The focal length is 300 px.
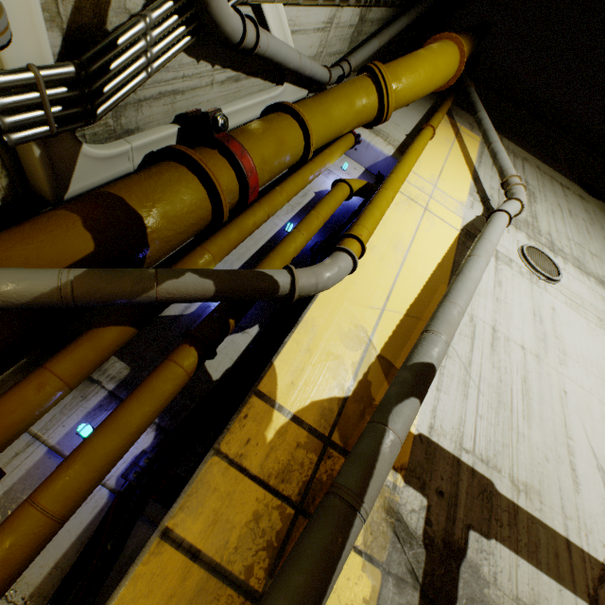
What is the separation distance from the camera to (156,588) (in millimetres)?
1523

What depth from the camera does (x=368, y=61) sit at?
7988 millimetres

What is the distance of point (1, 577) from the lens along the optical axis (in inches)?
55.6

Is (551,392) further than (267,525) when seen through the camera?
Yes

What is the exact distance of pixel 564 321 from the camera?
14.6 ft

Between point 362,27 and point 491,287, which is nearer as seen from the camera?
point 491,287

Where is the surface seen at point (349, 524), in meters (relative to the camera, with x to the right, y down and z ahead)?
(0.24, 1.14, 1.56)

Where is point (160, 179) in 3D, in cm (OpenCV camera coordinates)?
(-128, -111, 273)

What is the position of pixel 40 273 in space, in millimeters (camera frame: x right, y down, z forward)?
(-1532, -168, 1767)

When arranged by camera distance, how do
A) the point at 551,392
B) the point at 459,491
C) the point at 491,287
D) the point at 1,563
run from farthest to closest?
the point at 491,287 → the point at 551,392 → the point at 459,491 → the point at 1,563

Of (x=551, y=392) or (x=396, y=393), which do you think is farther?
(x=551, y=392)

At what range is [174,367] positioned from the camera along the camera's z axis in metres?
2.17

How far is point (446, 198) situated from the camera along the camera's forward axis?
5340mm

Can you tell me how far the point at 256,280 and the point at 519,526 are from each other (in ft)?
9.36

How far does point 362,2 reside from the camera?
5199mm

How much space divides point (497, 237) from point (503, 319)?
1050 mm

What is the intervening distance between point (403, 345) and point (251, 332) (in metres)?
1.52

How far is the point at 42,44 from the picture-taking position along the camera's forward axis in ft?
5.97

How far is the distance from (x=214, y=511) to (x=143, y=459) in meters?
0.66

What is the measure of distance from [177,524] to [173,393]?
775 millimetres

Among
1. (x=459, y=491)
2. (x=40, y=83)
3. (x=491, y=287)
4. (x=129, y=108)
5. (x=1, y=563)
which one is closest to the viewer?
(x=1, y=563)

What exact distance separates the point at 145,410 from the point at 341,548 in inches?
55.4

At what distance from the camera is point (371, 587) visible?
1844mm
